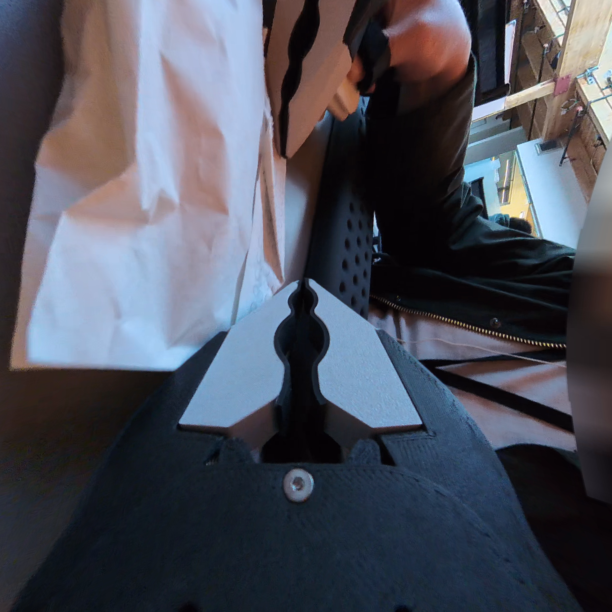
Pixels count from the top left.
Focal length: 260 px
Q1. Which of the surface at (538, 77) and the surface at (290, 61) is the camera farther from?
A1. the surface at (538, 77)

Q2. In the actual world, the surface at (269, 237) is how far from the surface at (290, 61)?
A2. 11.1 cm

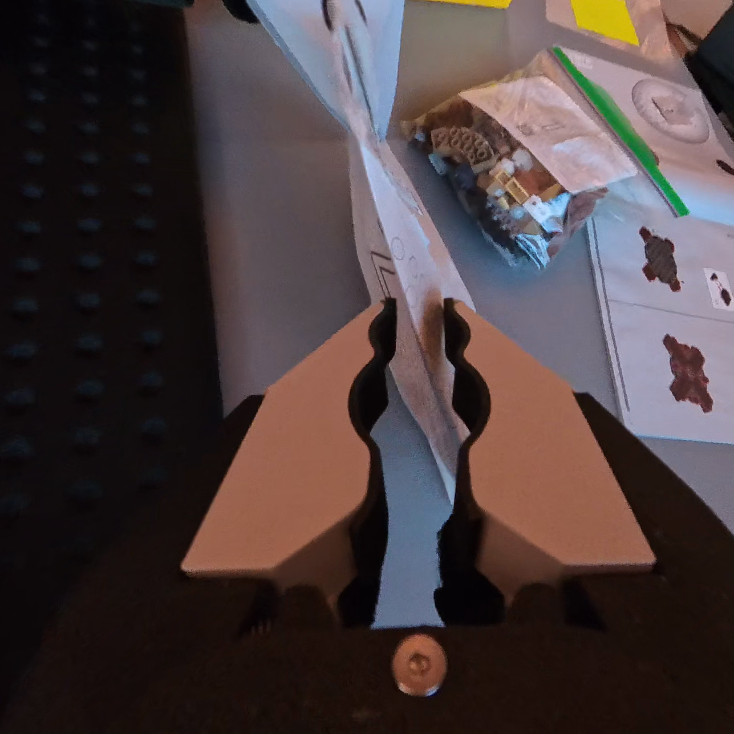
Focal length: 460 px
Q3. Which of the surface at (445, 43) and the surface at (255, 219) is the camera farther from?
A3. the surface at (445, 43)

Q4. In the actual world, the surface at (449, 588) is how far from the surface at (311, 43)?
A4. 23.4 cm

